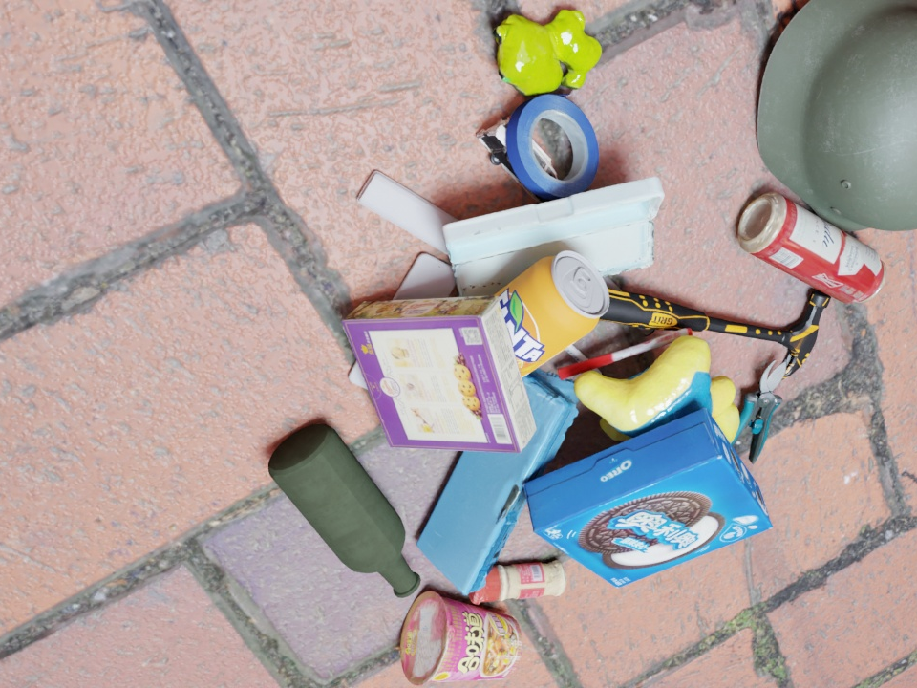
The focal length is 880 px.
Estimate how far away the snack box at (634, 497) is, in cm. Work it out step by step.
Opposite edges: (534, 532), (734, 448)
True size ≈ 22.5 cm
Apparent size = √((734 − 534)² + (532 − 448)²) = 217 px
Depth = focal length × true size / apparent size = 880 × 22.5 / 217 = 91.2 cm
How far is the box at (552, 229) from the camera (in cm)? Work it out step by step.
Opposite edges: (446, 248), (663, 198)
True size ≈ 20.6 cm
Apparent size = √((663 − 446)² + (248 − 198)²) = 223 px
Depth = focal length × true size / apparent size = 880 × 20.6 / 223 = 81.3 cm
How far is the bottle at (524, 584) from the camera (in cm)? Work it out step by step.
Opposite edges: (469, 595), (566, 584)
True size ≈ 11.0 cm
Apparent size = √((566 − 469)² + (595 − 584)²) = 98 px
Depth = focal length × true size / apparent size = 880 × 11.0 / 98 = 98.8 cm
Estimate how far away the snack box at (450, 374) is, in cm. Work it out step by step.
Opposite edges: (343, 321), (531, 438)
True size ≈ 20.2 cm
Apparent size = √((531 − 343)² + (438 − 321)²) = 221 px
Depth = focal length × true size / apparent size = 880 × 20.2 / 221 = 80.4 cm
